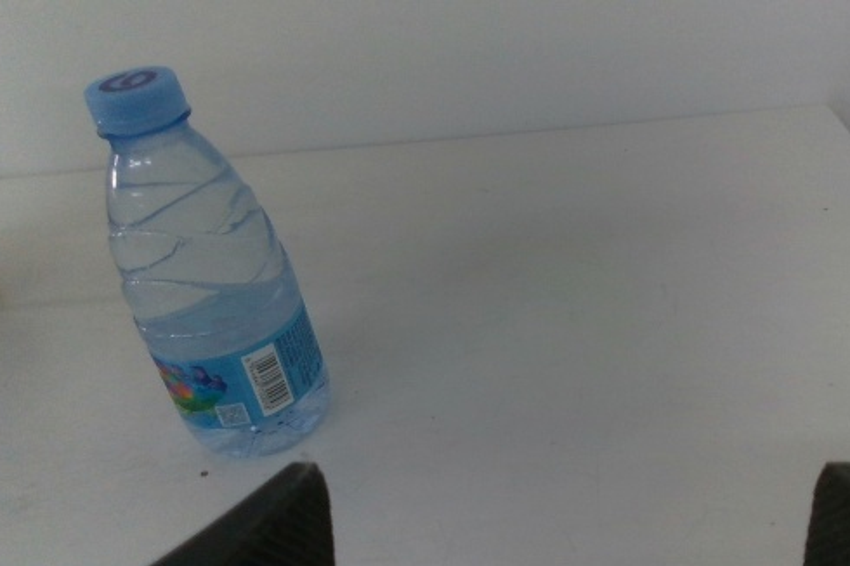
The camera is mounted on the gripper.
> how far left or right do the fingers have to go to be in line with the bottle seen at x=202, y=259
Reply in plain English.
That's 13.1 centimeters to the left.
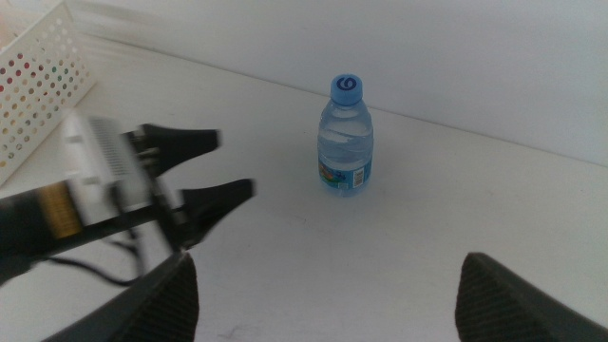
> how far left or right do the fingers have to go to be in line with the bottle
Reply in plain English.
That's 3.5 centimeters to the right.
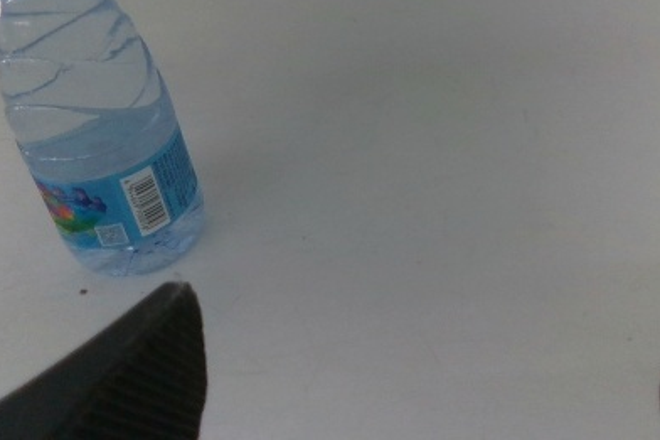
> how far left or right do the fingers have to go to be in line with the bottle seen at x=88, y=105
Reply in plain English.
That's 12.9 centimeters to the left.
